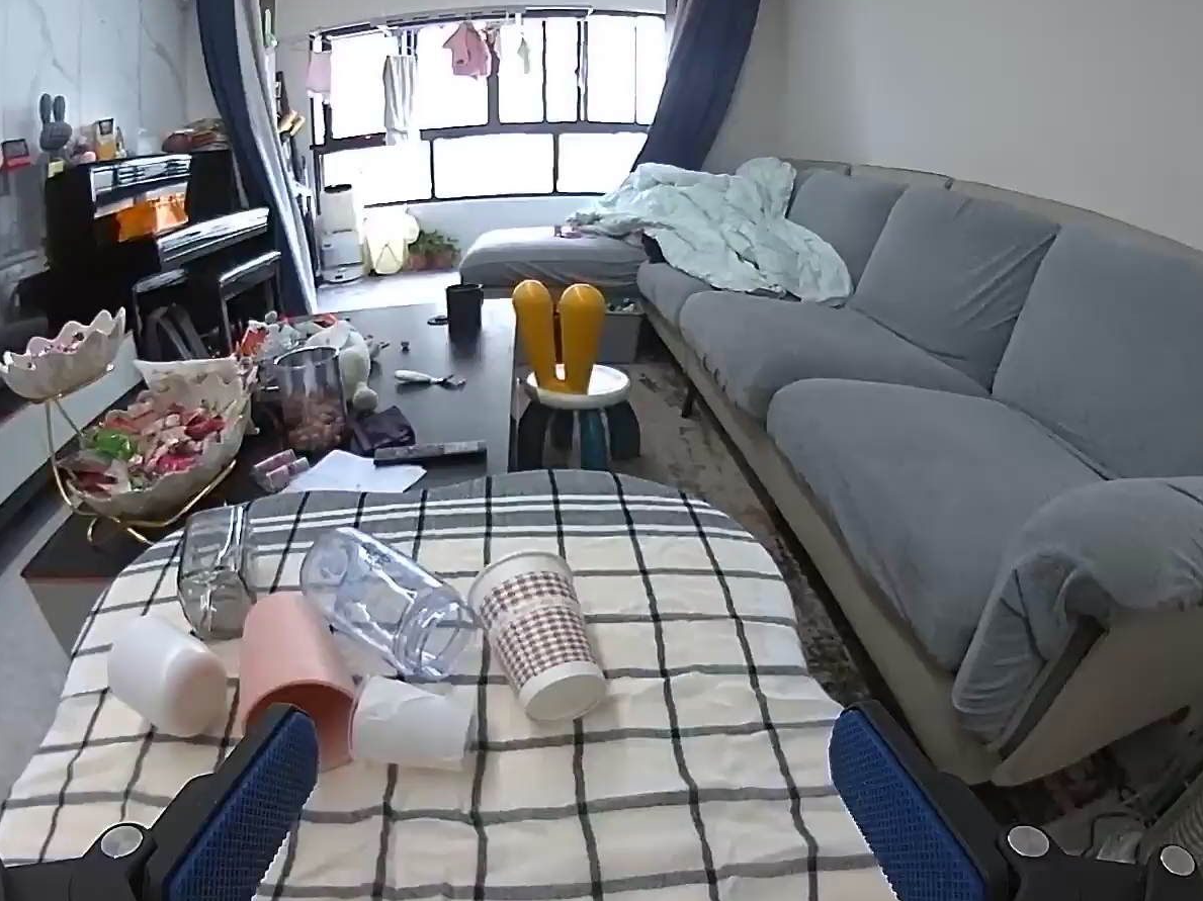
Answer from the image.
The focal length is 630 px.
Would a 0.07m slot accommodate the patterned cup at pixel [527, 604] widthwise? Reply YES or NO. YES.
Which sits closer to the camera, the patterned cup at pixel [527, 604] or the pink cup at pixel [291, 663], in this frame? The pink cup.
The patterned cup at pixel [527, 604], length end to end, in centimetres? 11cm.
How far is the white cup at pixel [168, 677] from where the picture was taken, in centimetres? 32cm.
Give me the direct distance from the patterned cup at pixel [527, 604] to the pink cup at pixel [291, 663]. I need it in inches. 6in.
